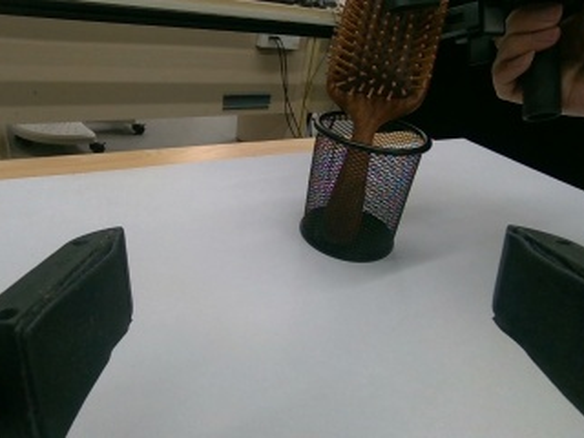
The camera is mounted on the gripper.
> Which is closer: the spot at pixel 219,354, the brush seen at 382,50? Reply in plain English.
From the camera's viewpoint, the closer of the spot at pixel 219,354 and the brush seen at 382,50 is the spot at pixel 219,354.
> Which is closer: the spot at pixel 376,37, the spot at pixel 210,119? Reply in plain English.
From the camera's viewpoint, the closer of the spot at pixel 376,37 and the spot at pixel 210,119 is the spot at pixel 376,37.
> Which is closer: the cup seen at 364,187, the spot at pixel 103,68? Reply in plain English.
From the camera's viewpoint, the closer of the cup seen at 364,187 and the spot at pixel 103,68 is the cup seen at 364,187.
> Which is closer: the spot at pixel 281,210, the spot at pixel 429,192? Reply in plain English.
From the camera's viewpoint, the closer of the spot at pixel 281,210 and the spot at pixel 429,192 is the spot at pixel 281,210.
